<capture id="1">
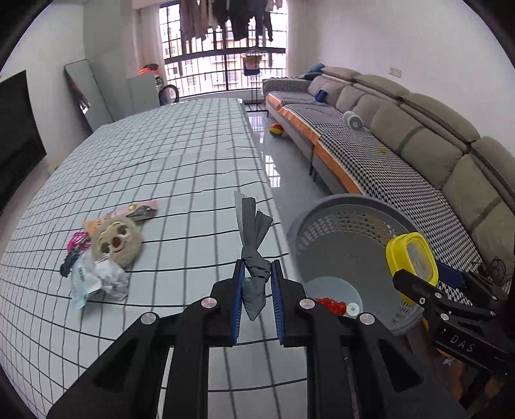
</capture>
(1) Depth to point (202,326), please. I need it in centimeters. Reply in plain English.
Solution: Point (202,326) sits about 6.3 centimeters away.
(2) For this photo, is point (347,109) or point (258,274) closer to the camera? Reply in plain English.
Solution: Point (258,274) is nearer.
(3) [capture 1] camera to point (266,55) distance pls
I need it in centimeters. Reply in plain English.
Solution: 293.8 centimeters.
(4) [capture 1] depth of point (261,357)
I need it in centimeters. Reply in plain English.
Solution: Approximately 14.6 centimeters.
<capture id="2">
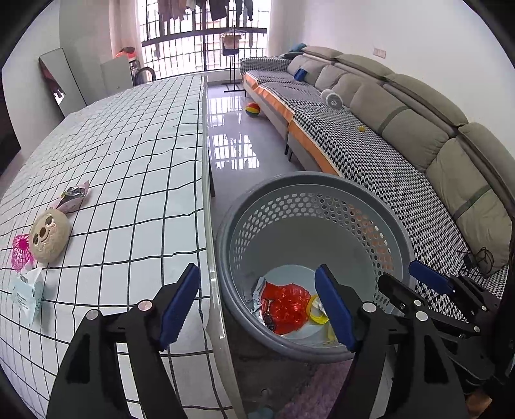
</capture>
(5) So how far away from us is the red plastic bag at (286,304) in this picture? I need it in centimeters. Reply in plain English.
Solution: Roughly 36.7 centimeters from the viewpoint.
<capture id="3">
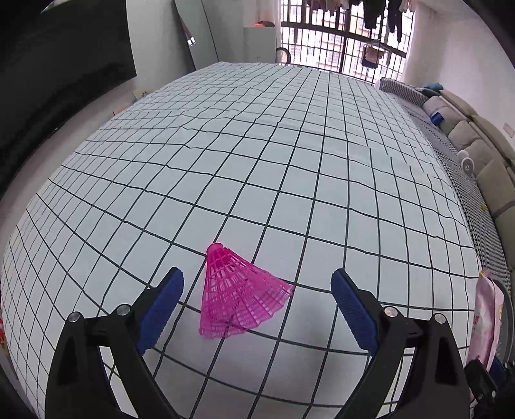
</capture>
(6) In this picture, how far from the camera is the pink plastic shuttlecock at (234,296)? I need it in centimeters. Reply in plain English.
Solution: Somewhere near 14.5 centimeters.
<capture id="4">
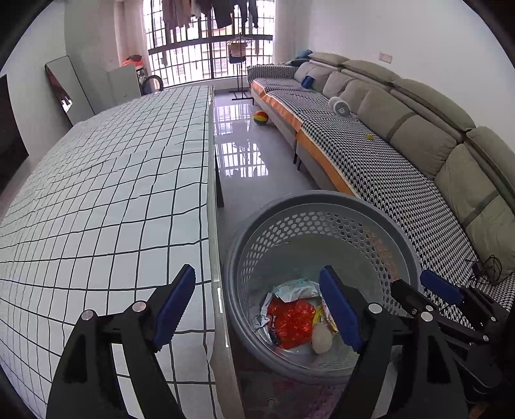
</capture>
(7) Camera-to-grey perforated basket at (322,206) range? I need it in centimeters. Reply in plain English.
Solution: Depth: 30.1 centimeters.
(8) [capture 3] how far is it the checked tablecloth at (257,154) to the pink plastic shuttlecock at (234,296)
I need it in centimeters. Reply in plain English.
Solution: Looks like 18.0 centimeters.
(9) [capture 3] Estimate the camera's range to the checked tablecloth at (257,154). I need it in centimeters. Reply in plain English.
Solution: About 25.2 centimeters.
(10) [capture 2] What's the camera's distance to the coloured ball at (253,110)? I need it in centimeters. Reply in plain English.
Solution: Close to 199.2 centimeters.
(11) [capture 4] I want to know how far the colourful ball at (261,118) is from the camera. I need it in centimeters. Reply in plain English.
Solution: Somewhere near 202.8 centimeters.
